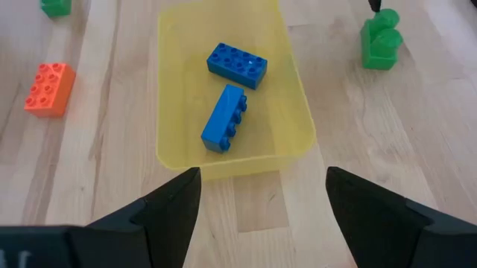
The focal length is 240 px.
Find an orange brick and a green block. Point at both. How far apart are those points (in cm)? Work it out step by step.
Orange brick: pixel (50, 90), depth ≈ 26.7 cm
Green block: pixel (381, 38), depth ≈ 26.3 cm
Gap in the image plane ≈ 37.3 cm
Depth gap = 26.7 - 26.3 = 0.4 cm
Total distance = sqrt(gap in the image plane^2 + depth gap^2) = sqrt(37.3^2 + 0.4^2) = 37.3 cm
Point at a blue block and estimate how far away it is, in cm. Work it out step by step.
Position in the image: (237, 65)
Edge pixels: (211, 55), (263, 75)
Size in the image = sqrt((263 - 211)^2 + (75 - 55)^2) = 56 px
Actual size ≈ 6.4 cm
Distance from the camera = focal length * actual size / size in the image = 240 * 6.4 / 56 = 27.4 cm
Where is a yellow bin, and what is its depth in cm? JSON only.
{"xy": [242, 23], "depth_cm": 27.9}
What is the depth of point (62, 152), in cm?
25.9
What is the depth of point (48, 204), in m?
0.237
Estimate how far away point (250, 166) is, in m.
0.205
